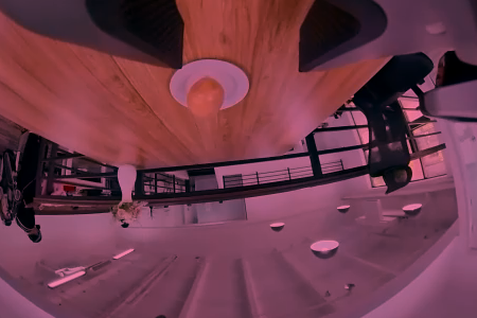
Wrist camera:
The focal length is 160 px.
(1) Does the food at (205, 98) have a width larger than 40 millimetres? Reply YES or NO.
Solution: YES.
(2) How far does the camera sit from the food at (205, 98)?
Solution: ~266 millimetres.
